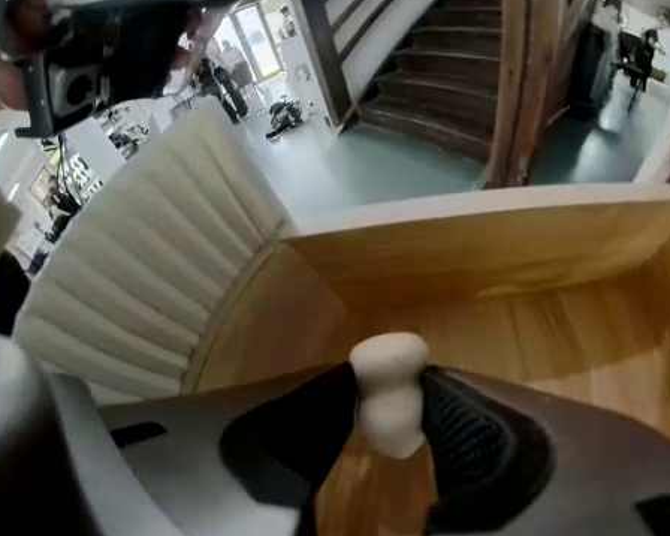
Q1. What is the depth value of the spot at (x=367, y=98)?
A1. From the viewpoint of this photo, the spot at (x=367, y=98) is 151.7 centimetres away.

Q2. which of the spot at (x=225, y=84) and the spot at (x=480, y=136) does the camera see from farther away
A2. When the spot at (x=225, y=84) and the spot at (x=480, y=136) are compared by camera distance, the farther is the spot at (x=225, y=84).

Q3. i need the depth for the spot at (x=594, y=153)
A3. The spot at (x=594, y=153) lies at roughly 67.7 centimetres from the camera.

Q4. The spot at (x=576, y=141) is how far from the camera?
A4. The spot at (x=576, y=141) has a depth from the camera of 76.7 centimetres.

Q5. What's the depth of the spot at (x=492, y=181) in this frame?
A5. The distance between the lens and the spot at (x=492, y=181) is 77.0 centimetres.

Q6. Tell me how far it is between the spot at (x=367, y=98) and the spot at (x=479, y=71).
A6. The actual distance between the spot at (x=367, y=98) and the spot at (x=479, y=71) is close to 89.6 centimetres.

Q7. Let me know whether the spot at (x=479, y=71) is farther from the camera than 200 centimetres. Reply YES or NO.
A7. NO

